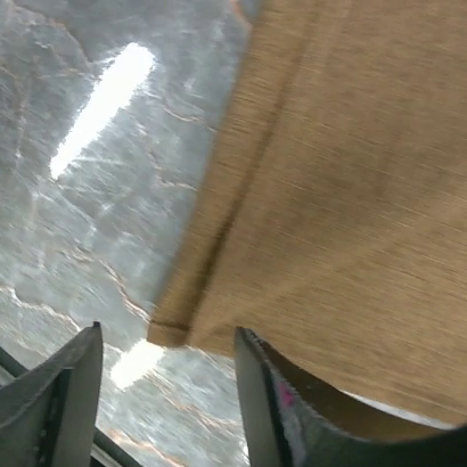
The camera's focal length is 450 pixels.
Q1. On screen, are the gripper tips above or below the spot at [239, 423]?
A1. The gripper tips appear above the spot at [239, 423] in the frame.

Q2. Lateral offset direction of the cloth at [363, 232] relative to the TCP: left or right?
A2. My answer: right.

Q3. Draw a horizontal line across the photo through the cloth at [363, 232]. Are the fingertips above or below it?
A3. In the photo, the fingertips are below the cloth at [363, 232].

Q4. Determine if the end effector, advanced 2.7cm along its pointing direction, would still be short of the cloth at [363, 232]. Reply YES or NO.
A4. YES

